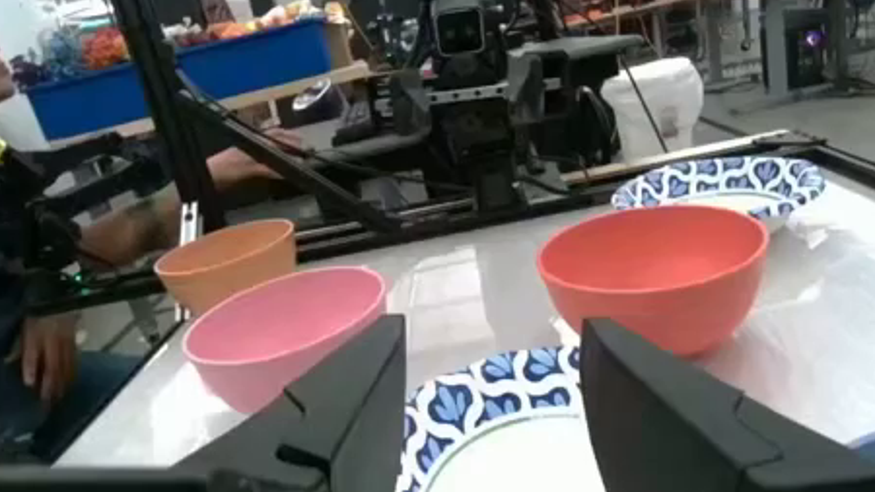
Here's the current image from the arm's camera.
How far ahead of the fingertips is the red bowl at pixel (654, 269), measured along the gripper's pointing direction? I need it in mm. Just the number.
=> 365
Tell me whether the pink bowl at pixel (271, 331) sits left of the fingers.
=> yes
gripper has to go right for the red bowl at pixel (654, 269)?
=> yes
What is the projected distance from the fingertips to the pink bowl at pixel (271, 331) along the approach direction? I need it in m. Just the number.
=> 0.360
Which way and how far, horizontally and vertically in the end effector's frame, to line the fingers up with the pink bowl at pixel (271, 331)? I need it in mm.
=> 144 to the left, 202 down
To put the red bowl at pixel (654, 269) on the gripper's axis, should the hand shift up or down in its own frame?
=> down
